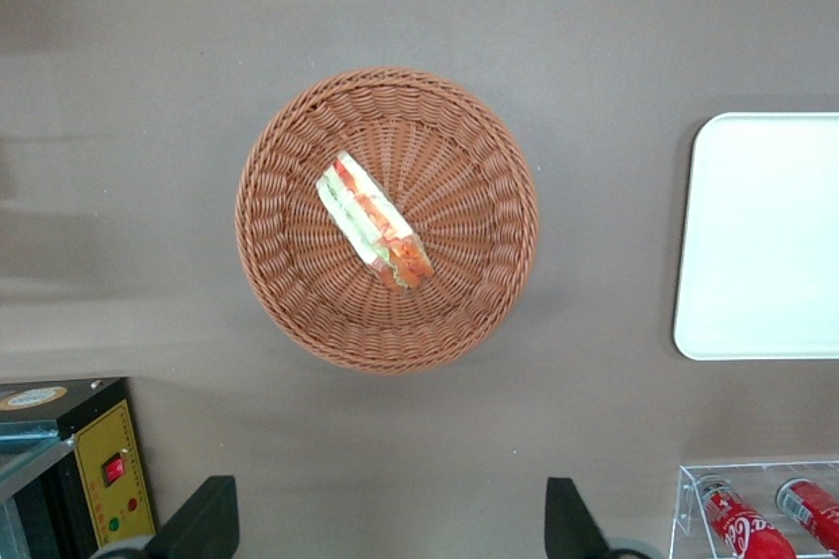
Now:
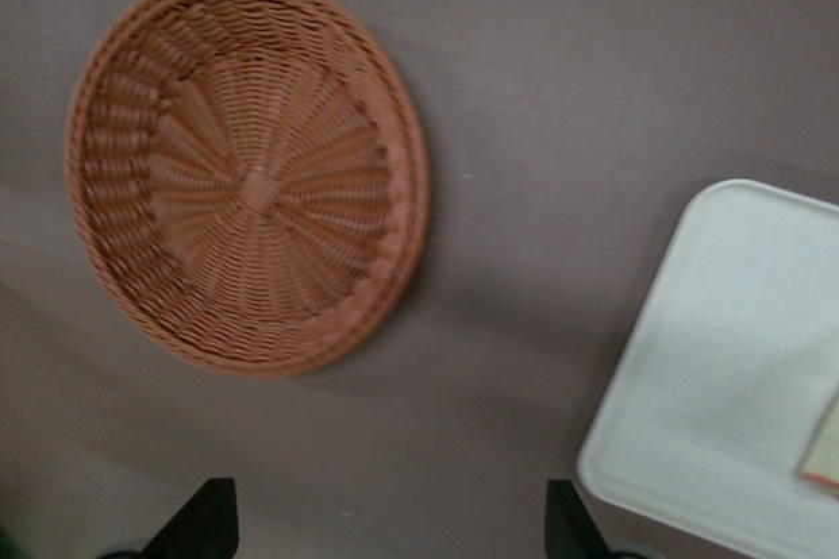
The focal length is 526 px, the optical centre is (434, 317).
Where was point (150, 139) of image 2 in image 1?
[284, 217]
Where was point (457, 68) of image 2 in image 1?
[512, 94]
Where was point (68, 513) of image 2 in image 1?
[273, 554]
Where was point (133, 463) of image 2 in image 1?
[323, 487]
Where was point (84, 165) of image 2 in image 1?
[255, 250]
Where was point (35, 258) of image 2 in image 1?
[193, 348]
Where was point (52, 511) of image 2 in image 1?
[257, 558]
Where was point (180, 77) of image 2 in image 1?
[300, 162]
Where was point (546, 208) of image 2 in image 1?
[601, 173]
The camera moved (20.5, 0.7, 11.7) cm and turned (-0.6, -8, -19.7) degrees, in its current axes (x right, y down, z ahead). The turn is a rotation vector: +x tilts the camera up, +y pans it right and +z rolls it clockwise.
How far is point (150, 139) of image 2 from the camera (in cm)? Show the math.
Match in image 1: (284, 217)
Lens distortion: small
With the camera's turn undone = (284, 217) rotated by (0.6, 8, 19.7) degrees = (401, 182)
Parallax in x = 401 - 150 = 251 px
Pixels from centre = 401 - 434 = -33 px
Depth = (focal length · move right - pixels from centre · move ahead) / parallax = (526 · 20.5 - (-33) · 11.7) / 251 = (10783 - (-386.1)) / 251 = 11169.1 / 251 = 44.5 cm
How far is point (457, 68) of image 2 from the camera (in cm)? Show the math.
Match in image 1: (512, 94)
Lens distortion: small
With the camera's turn undone = (512, 94) rotated by (0.6, 8, 19.7) degrees = (664, 132)
Parallax in x = 664 - 457 = 207 px
Pixels from centre = 664 - 434 = 230 px
Depth = (focal length · move right - pixels from centre · move ahead) / parallax = (526 · 20.5 - 230 · 11.7) / 207 = (10783 - 2691) / 207 = 8092 / 207 = 39.1 cm
